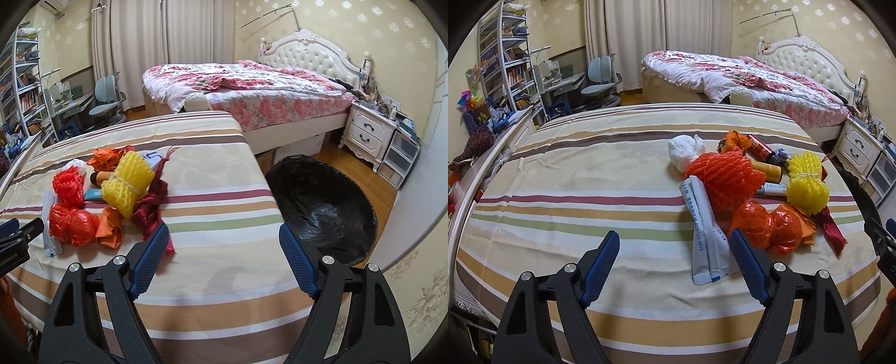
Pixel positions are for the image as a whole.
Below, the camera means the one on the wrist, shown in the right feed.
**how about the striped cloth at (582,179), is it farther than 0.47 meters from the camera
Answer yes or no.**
No.

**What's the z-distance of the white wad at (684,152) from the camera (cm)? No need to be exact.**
The camera sees the white wad at (684,152) at a depth of 20 centimeters.

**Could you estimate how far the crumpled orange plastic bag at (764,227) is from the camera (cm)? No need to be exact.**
From the viewpoint of this photo, the crumpled orange plastic bag at (764,227) is 12 centimeters away.

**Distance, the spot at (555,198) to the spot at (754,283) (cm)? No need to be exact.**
The direct distance between the spot at (555,198) and the spot at (754,283) works out to 24 centimeters.

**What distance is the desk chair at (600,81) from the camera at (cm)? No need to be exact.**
The range from the camera to the desk chair at (600,81) is 192 centimeters.

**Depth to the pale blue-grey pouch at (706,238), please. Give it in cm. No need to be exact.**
From where the picture was taken, the pale blue-grey pouch at (706,238) is about 13 centimeters away.

